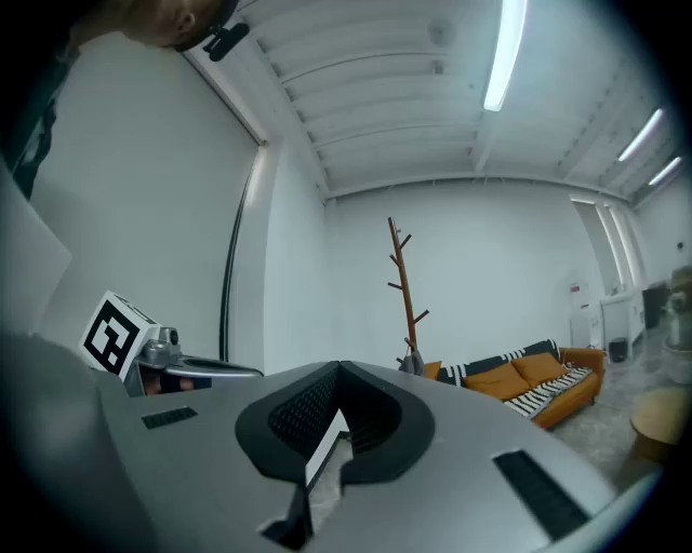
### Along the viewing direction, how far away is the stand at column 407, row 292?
Roughly 0.75 metres.

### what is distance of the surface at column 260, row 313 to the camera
Roughly 0.69 metres.

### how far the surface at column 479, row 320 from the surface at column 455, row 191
Roughly 1.43 metres.

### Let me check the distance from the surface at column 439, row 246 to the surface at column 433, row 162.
Roughly 1.02 metres.

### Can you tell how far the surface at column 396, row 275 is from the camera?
Roughly 1.55 metres.

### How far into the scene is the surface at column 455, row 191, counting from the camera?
Roughly 1.55 metres.

